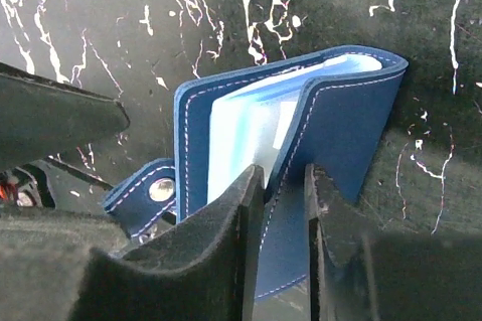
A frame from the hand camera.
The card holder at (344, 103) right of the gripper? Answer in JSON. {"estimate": true}
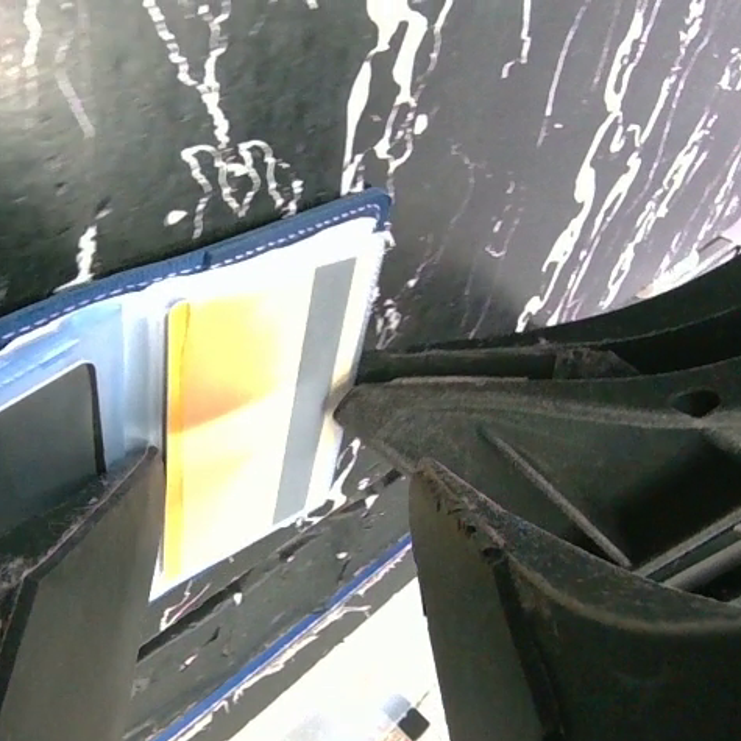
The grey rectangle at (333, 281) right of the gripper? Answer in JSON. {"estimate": true}
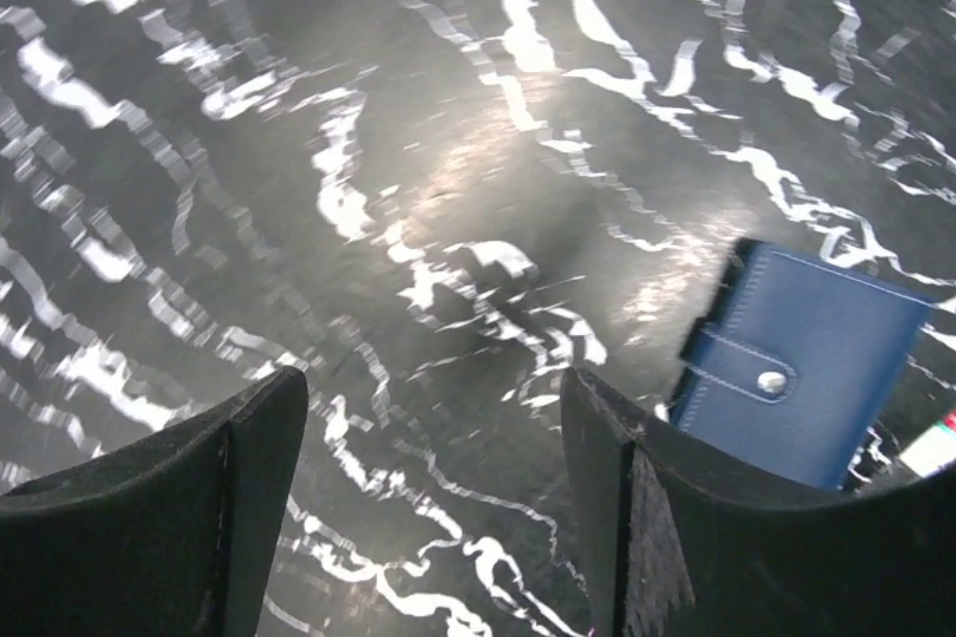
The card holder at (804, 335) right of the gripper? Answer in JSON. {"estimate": true}
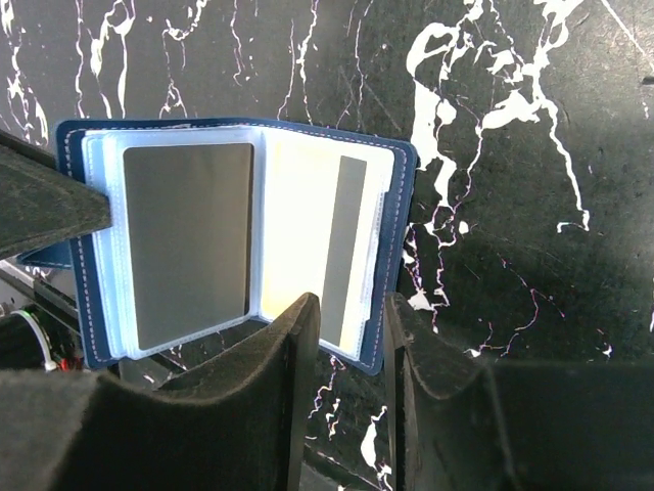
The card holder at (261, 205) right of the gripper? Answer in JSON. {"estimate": false}
